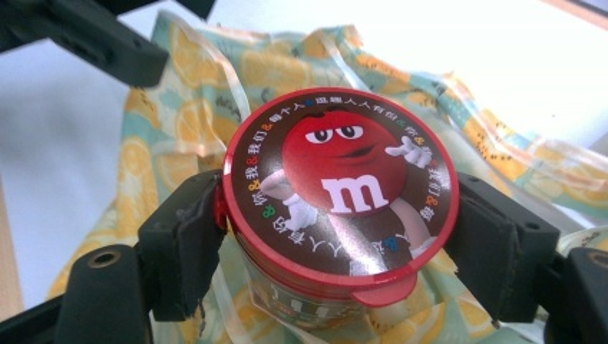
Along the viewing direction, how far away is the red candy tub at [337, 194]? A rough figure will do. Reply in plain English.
As far as I can tell, the red candy tub at [337, 194] is 8 centimeters from the camera.
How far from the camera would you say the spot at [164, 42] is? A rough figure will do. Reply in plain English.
The spot at [164, 42] is at a depth of 18 centimeters.
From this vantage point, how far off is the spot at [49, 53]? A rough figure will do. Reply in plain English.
Seen from the camera, the spot at [49, 53] lies at a depth of 30 centimeters.
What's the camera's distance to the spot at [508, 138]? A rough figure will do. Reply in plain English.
The z-distance from the camera to the spot at [508, 138] is 20 centimeters.
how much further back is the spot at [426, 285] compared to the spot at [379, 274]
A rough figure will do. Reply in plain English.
Depth-wise, the spot at [426, 285] exceeds the spot at [379, 274] by 8 centimeters.
